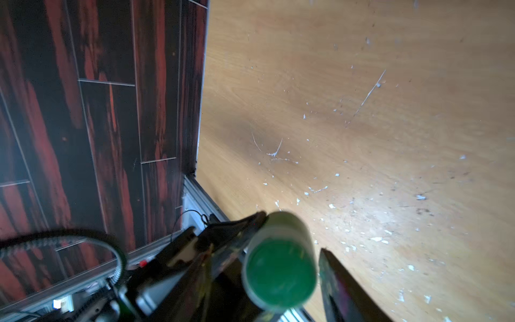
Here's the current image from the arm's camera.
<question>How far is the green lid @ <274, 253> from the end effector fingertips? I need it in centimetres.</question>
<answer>~1.8 centimetres</answer>
